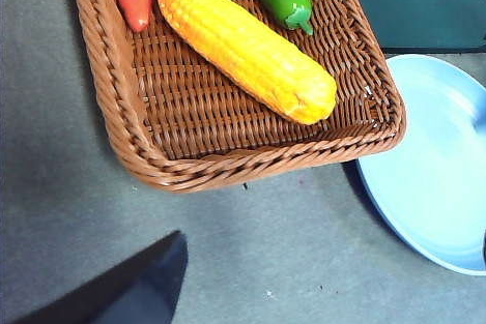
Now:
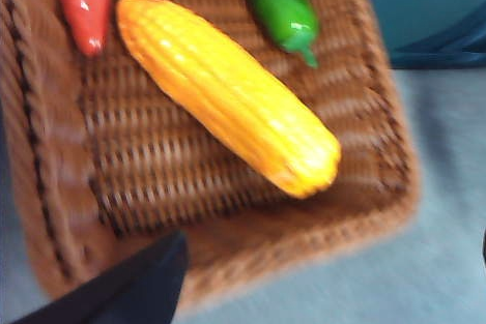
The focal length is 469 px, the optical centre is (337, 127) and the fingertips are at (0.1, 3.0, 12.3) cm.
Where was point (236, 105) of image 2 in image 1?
[254, 52]
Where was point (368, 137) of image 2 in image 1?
[361, 87]
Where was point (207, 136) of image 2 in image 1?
[232, 92]
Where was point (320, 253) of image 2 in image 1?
[328, 161]
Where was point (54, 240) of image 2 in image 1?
[128, 130]
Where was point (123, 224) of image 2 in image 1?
[173, 153]
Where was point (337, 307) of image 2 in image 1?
[349, 235]
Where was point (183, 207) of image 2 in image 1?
[218, 144]
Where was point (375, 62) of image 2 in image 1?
[360, 28]
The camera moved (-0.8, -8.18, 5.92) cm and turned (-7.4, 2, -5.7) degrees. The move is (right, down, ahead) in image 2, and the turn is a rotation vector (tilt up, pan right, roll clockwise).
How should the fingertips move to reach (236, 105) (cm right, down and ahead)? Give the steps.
Same point in image 1: (254, 52)
Lens distortion: small
Corrected for the turn = (254, 52) rotated by (7.4, -2, 5.7) degrees = (245, -22)
Disparity in y = -22 - 105 = -127 px
Pixels from centre = -22 - 127 = -149 px
Depth = (focal length × move down - pixels from centre × move ahead) / disparity = (469 × (-8.18) - (-149) × 5.92) / (-127) = (-3836.42 - (-882.08)) / (-127) = -2954.34 / (-127) = 23.3 cm
Right of the camera = (x - centre x) × depth / focal length = (236 - 337) × 23.3 / 469 = -5.0 cm
Down from the camera = (y - centre y) × depth / focal length = (105 - 127) × 23.3 / 469 = -1.1 cm
From the fingertips = (right, down, depth) - fingertips = (-5.0, -1.1, 23.3) - (0.1, 3.0, 12.3) = (-5.1, -4.1, 11.0) cm
Is that point where the fingertips would close? no
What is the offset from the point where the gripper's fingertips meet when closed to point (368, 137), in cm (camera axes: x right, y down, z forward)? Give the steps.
Same point in image 1: (361, 87)
Lens distortion: small
Corrected for the turn = (361, 87) rotated by (7.4, -2, 5.7) degrees = (352, 27)
Disparity in y = 27 - 137 = -110 px
Pixels from centre = 27 - 127 = -100 px
Depth = (focal length × move down - pixels from centre × move ahead) / disparity = (469 × (-8.18) - (-100) × 5.92) / (-110) = (-3836.42 - (-592)) / (-110) = -3244.42 / (-110) = 29.5 cm
Right of the camera = (x - centre x) × depth / focal length = (368 - 337) × 29.5 / 469 = 1.9 cm
Down from the camera = (y - centre y) × depth / focal length = (137 - 127) × 29.5 / 469 = 0.6 cm
From the fingertips = (right, down, depth) - fingertips = (1.9, 0.6, 29.5) - (0.1, 3.0, 12.3) = (1.8, -2.4, 17.2) cm
Is that point where the fingertips would close? no
